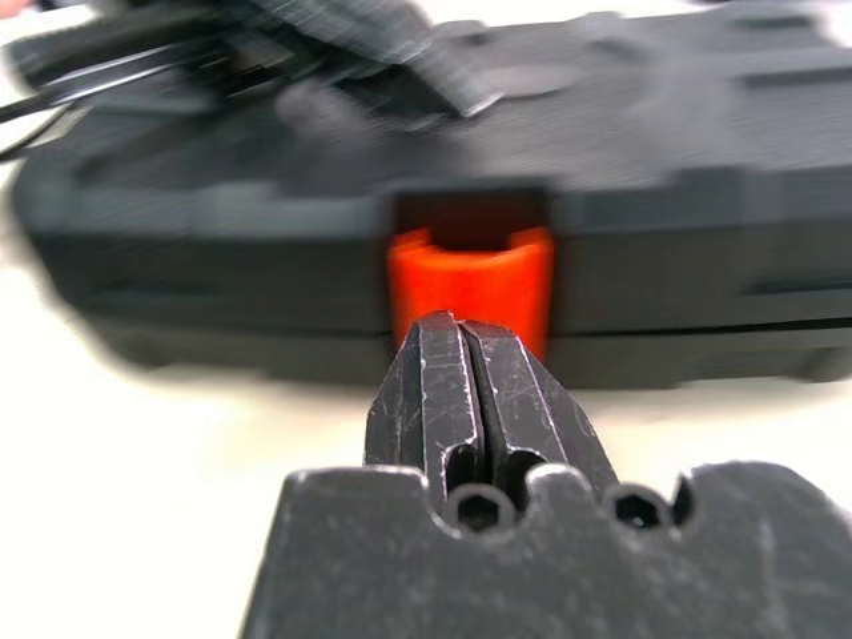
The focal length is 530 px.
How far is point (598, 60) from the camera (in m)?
0.159
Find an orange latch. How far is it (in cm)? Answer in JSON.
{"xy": [495, 286], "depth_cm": 10.8}
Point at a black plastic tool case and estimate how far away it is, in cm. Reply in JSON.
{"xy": [208, 236], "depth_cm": 11.9}
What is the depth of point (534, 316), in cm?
11.9
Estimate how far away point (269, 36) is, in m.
0.134
